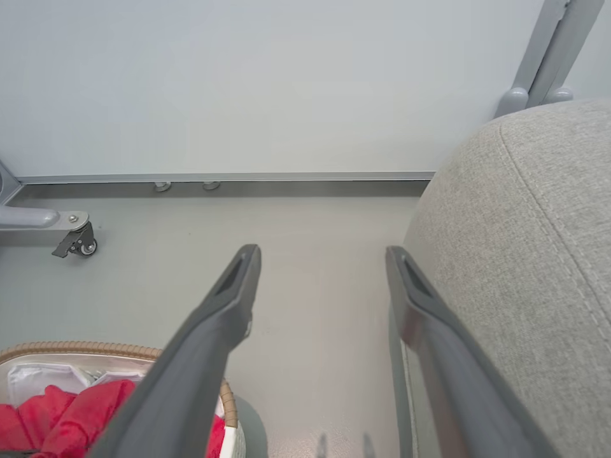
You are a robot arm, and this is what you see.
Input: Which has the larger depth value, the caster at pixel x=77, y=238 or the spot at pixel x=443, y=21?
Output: caster at pixel x=77, y=238
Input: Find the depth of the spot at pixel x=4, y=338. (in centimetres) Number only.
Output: 49
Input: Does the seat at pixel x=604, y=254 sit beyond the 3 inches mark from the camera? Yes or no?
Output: Yes.
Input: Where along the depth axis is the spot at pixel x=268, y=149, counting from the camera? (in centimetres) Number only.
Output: 56
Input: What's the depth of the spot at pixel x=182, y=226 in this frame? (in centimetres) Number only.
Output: 63
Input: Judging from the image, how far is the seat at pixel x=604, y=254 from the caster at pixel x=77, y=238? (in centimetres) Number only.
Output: 69
